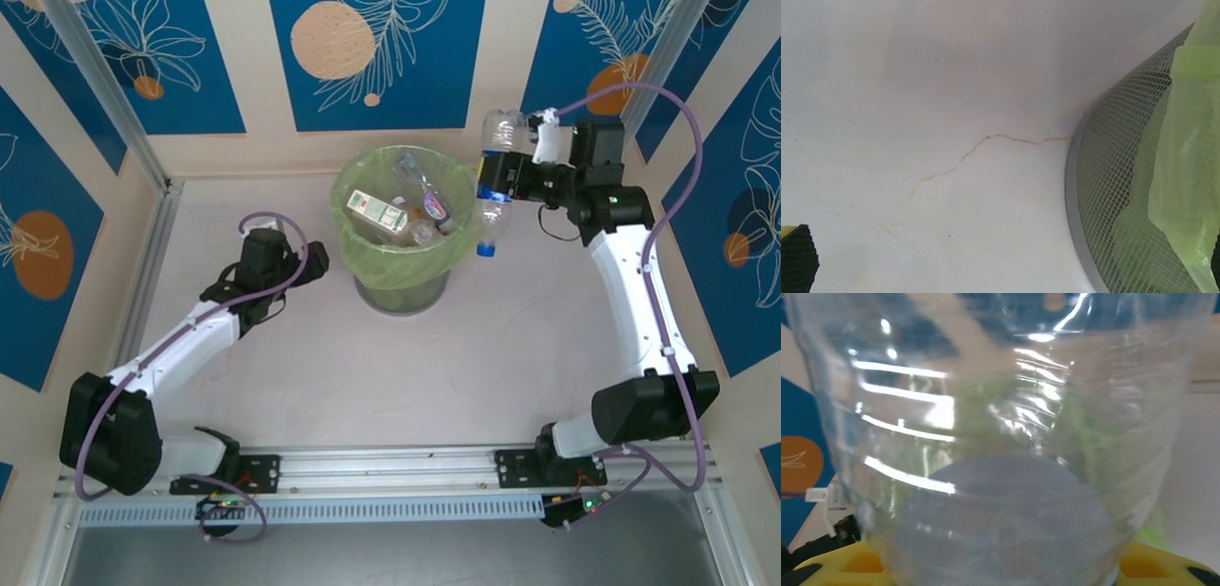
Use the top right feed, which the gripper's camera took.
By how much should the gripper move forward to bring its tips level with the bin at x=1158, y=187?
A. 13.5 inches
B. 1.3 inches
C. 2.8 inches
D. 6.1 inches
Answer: C
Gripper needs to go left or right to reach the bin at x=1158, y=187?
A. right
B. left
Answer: A
